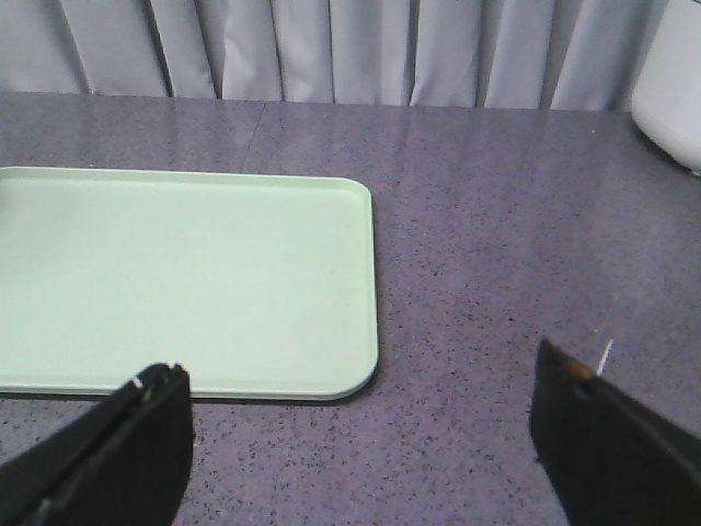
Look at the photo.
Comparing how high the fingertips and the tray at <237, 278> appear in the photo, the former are lower.
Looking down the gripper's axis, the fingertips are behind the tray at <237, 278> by 284 millimeters.
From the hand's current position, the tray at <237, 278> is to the left.
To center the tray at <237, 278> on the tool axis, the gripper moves 90 millimeters to the left and 96 millimeters down.
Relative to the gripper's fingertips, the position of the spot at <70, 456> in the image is lower.
